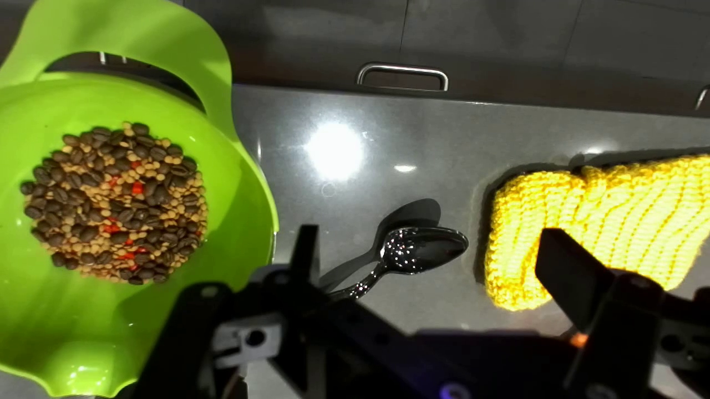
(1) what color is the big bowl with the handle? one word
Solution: green
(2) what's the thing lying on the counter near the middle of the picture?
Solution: it's a shiny dark spoon.
(3) What's the depth to point [62, 321]? I need it in millimetres. No need to be exact.
Solution: 272
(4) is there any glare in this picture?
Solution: yes, a bright spot on the counter
(5) I'd like the distance from the camera to point [104, 218]. I need it in millimetres. No need to be exact.
Solution: 279
(6) what depth is point [396, 112] at
I need it in millimetres. No need to be exact.
Solution: 322
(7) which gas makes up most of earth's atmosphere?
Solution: nitrogen
(8) What's the camera depth reading for the black spoon located at [424, 250]? I need it in millimetres. No need to be exact.
Solution: 355
